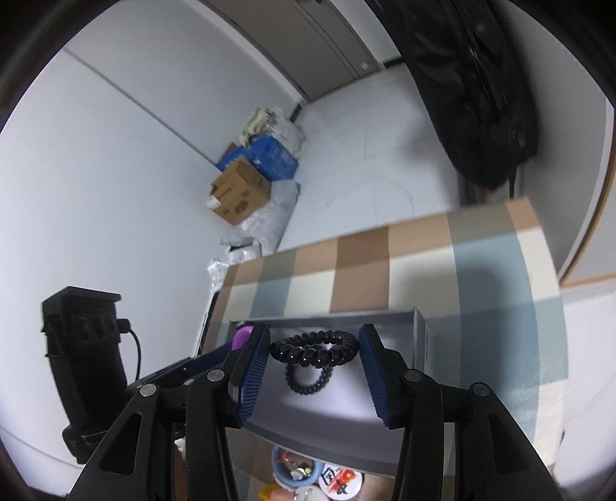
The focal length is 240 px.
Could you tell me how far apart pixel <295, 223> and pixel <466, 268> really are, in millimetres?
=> 980 millimetres.
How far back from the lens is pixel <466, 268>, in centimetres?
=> 16.8 centimetres.
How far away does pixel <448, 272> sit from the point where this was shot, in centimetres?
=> 17.7 centimetres.
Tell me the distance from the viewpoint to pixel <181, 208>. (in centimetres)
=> 102.1 centimetres.
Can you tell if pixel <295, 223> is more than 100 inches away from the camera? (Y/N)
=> N.
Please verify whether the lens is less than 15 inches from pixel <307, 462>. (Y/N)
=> Y.
